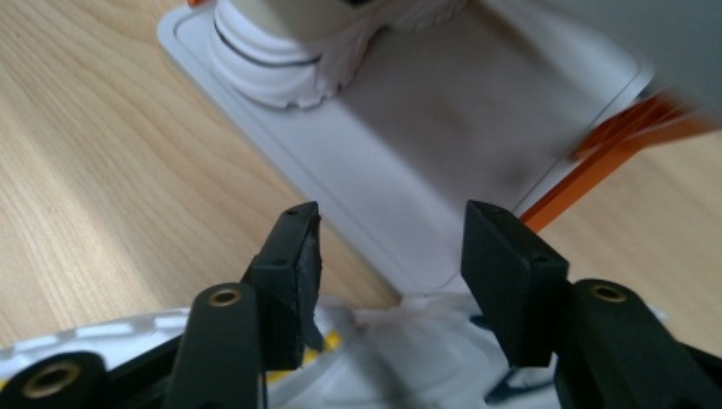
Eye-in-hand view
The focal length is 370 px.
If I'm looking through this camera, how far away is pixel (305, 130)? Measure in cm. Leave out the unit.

21.4

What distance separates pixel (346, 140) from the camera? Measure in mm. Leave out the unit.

216

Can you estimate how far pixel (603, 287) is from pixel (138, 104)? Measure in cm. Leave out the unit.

24.0

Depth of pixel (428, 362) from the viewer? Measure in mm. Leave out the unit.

156

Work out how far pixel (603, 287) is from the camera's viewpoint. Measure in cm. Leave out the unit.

6.8

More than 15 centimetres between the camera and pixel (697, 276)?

Yes.

